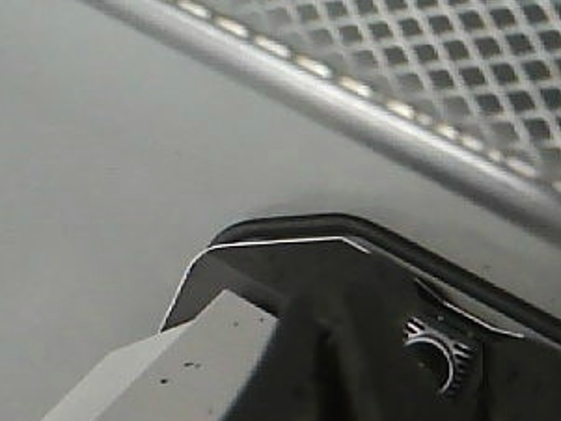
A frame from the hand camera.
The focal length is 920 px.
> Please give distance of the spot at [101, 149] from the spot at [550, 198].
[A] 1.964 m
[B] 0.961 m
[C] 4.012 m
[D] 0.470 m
[B] 0.961 m
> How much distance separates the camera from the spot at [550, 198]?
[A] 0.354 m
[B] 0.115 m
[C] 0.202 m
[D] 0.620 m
[C] 0.202 m
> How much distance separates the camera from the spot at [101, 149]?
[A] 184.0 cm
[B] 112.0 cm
[B] 112.0 cm
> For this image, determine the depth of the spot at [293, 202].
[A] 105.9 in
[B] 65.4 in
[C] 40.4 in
[C] 40.4 in
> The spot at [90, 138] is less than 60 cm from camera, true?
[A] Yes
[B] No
[B] No
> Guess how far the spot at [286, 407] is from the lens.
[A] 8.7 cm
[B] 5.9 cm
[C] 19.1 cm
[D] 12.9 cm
[A] 8.7 cm
